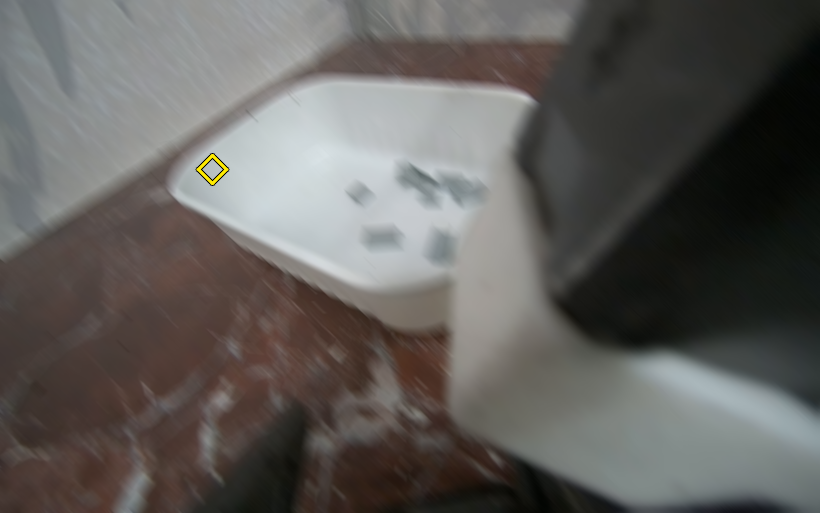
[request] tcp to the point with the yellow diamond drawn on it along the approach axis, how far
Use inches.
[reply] Looks like 6.9 in.
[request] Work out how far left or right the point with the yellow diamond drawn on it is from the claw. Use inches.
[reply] Around 6.0 in to the left.
